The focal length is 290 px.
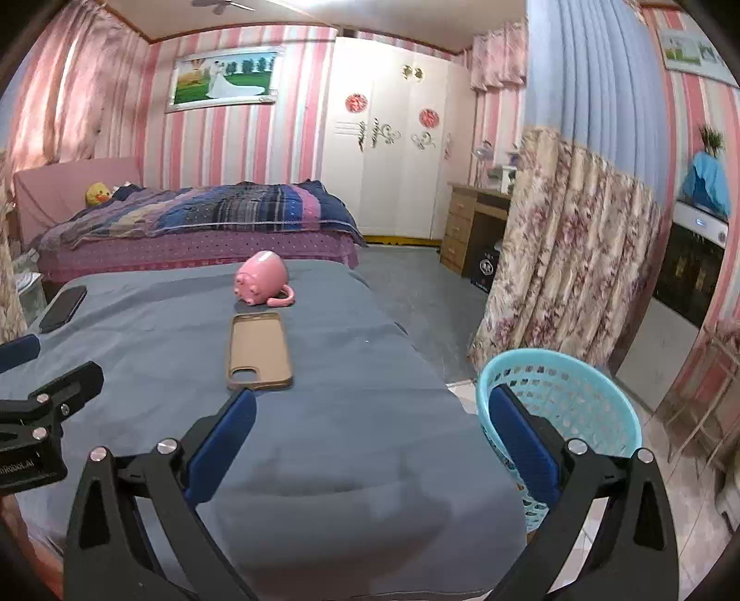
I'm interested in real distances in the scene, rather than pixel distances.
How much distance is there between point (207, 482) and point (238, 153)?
3.403 m

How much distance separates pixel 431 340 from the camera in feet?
4.431

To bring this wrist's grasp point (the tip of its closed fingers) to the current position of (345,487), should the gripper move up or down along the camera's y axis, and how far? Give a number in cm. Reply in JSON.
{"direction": "down", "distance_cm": 11.1}

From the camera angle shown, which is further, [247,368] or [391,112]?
[391,112]

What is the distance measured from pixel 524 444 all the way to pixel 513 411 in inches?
0.54

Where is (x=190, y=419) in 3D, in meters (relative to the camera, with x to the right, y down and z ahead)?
(-0.175, 0.112, 0.220)

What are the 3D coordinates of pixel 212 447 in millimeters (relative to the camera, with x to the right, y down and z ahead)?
(-48, 44, 69)

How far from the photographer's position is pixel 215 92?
85.04 inches

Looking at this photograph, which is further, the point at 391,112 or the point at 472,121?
the point at 472,121

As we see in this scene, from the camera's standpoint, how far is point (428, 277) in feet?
7.163

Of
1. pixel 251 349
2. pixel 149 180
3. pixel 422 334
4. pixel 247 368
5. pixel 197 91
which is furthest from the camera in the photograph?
pixel 149 180

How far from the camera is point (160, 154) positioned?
2286 mm

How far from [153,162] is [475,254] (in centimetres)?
360.6

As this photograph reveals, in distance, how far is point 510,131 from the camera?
6.921ft

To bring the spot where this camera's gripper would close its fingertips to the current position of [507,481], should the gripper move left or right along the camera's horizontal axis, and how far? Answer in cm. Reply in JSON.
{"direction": "right", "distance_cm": 12.3}

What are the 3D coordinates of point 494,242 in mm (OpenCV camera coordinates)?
(1001, -495, 2125)

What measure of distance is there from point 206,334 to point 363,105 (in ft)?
8.840

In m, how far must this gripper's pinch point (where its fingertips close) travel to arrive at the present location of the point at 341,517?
0.131

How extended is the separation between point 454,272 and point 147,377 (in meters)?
2.318

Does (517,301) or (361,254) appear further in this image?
(361,254)

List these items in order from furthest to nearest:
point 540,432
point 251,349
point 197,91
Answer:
point 197,91 > point 251,349 > point 540,432

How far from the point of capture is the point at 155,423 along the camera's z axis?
20.2cm

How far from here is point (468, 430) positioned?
0.257 metres

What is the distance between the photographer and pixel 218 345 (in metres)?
0.332

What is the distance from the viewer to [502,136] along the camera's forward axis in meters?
2.215

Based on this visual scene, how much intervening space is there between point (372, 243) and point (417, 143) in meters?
1.148

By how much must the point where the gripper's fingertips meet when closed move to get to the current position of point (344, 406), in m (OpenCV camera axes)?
(-0.028, 0.067, 0.144)
